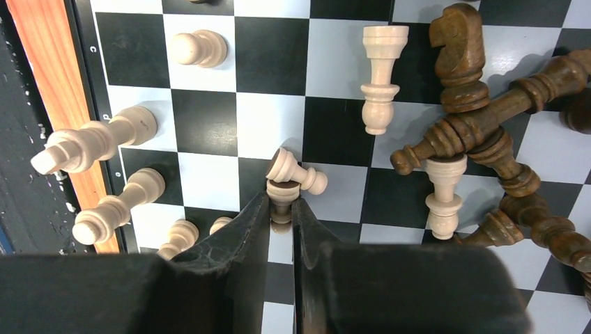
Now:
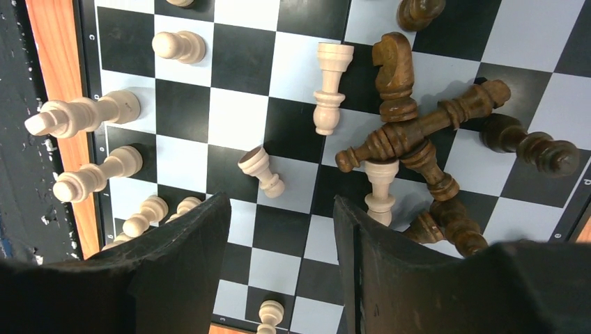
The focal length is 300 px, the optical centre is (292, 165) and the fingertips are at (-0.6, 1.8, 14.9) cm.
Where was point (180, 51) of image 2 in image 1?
[202, 54]
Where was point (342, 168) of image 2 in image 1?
[401, 170]
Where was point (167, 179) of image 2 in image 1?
[195, 200]
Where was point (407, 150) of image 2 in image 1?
[479, 143]
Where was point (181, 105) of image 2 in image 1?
[203, 116]
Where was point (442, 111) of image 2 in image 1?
[519, 93]
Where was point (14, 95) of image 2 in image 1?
[14, 123]
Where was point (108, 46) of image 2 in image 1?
[113, 58]
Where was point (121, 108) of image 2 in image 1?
[137, 128]
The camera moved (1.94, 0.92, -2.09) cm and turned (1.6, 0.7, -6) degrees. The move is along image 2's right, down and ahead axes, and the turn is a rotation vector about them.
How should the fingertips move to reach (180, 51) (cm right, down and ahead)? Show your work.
In image 1: (202, 54)
Lens distortion: small
Without the rotation = (202, 54) rotated by (-1.6, -0.7, 6) degrees = (211, 54)
Disparity in x = 211 - 180 = 31 px
Pixels from centre = 211 - 292 = -81 px
Depth = (focal length * move right - pixels from centre * move ahead) / disparity = (300 * 1.94 - (-81) * (-2.09)) / 31 = (582 - 169.29) / 31 = 412.71 / 31 = 13.3 cm
Right of the camera = (x - centre x) * depth / focal length = (180 - 292) * 13.3 / 300 = -5.0 cm
Down from the camera = (y - centre y) * depth / focal length = (51 - 165) * 13.3 / 300 = -5.1 cm
From the fingertips = (right, down, depth) - fingertips = (-5.0, -5.1, 13.3) - (-0.6, 1.8, 14.9) = (-4.4, -6.9, -1.6) cm
Between the fingers? no
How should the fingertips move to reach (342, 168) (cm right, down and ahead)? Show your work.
In image 1: (401, 170)
Lens distortion: small
Without the rotation = (401, 170) rotated by (-1.6, -0.7, 6) degrees = (395, 189)
Disparity in x = 395 - 342 = 53 px
Pixels from centre = 395 - 292 = 103 px
Depth = (focal length * move right - pixels from centre * move ahead) / disparity = (300 * 1.94 - 103 * (-2.09)) / 53 = (582 - (-215.27)) / 53 = 797.27 / 53 = 15.0 cm
Right of the camera = (x - centre x) * depth / focal length = (342 - 292) * 15.0 / 300 = 2.5 cm
Down from the camera = (y - centre y) * depth / focal length = (168 - 165) * 15.0 / 300 = 0.1 cm
From the fingertips = (right, down, depth) - fingertips = (2.5, 0.1, 15.0) - (-0.6, 1.8, 14.9) = (3.1, -1.7, 0.1) cm
Between the fingers? maybe
